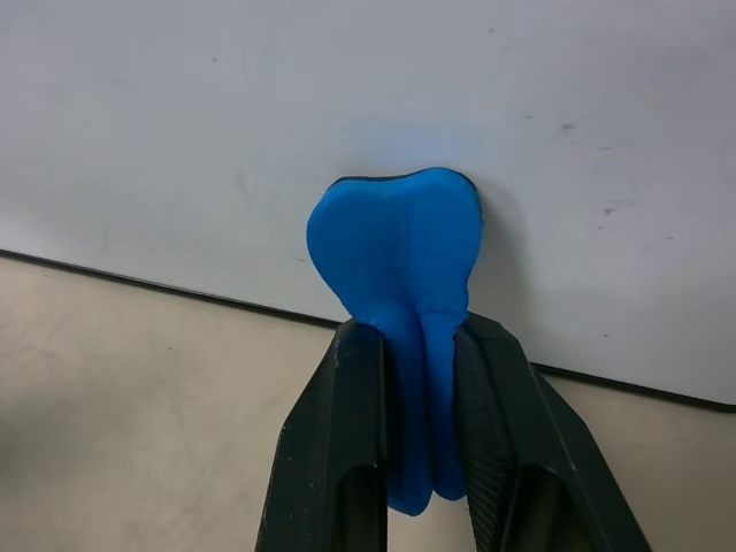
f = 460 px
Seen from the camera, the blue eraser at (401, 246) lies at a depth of eighty-five millimetres.
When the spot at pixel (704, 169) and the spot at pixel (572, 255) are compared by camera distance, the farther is the spot at pixel (572, 255).
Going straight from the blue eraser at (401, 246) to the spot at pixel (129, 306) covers one hundred twenty-four millimetres.
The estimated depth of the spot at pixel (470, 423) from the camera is seventy-six millimetres.
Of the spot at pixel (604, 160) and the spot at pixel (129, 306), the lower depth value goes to the spot at pixel (604, 160).
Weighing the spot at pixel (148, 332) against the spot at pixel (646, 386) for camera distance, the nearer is the spot at pixel (646, 386).
